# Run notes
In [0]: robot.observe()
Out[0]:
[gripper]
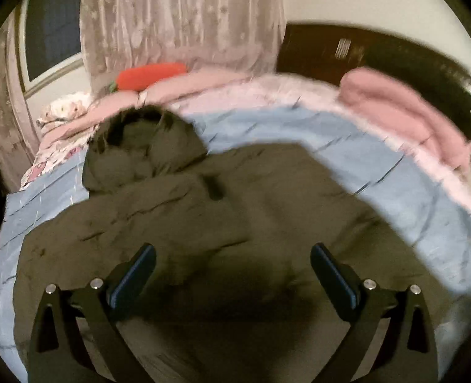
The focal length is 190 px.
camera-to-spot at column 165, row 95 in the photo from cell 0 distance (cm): 83.8
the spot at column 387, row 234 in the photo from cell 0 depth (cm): 20.0
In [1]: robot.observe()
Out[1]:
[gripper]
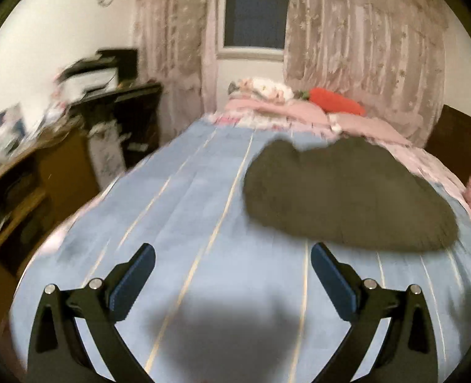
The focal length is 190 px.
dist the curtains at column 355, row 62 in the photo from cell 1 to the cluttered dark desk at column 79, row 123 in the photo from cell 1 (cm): 195.5
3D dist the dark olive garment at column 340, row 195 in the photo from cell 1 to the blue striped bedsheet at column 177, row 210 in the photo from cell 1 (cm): 29.8
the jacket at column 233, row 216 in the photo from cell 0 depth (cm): 21.9
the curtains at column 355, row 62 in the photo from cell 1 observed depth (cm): 100.2
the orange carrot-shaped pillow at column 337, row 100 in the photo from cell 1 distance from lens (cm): 115.9
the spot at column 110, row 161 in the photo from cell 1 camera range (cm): 114.7
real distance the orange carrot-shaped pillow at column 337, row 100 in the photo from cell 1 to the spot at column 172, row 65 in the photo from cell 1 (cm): 136.6
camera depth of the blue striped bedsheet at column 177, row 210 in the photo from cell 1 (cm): 34.9
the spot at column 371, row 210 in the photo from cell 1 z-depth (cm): 26.8
